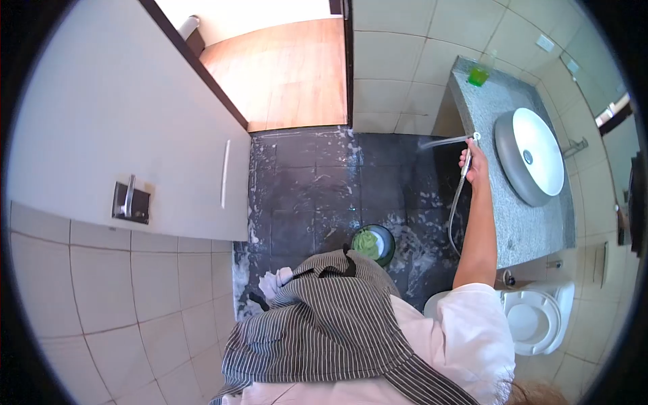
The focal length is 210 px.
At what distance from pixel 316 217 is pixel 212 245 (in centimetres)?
69.8

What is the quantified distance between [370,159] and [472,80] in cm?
87.0

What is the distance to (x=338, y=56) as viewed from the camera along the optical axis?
1.667 m

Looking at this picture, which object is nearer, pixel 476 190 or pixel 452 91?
pixel 476 190

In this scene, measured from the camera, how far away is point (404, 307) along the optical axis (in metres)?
0.245

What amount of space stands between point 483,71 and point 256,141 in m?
1.602

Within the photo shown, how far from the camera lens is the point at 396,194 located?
1348 millimetres

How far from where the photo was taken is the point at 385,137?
1.434m

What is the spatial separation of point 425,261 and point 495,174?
0.831 m

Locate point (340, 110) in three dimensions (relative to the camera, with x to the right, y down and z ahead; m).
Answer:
(0.126, -0.719, 1.518)

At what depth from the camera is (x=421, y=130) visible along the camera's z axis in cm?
130.6

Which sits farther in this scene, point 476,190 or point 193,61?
point 193,61

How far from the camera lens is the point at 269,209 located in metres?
1.409

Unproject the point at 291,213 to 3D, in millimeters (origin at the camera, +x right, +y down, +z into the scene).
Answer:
(-214, 72, 1361)

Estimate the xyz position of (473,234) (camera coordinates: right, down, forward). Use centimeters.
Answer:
(31.4, 6.6, 35.2)

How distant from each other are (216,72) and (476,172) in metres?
2.718

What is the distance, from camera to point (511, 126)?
51.4 centimetres

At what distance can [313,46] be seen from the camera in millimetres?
1742

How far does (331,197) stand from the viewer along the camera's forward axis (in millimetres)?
1382

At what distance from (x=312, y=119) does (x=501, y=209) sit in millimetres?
1362
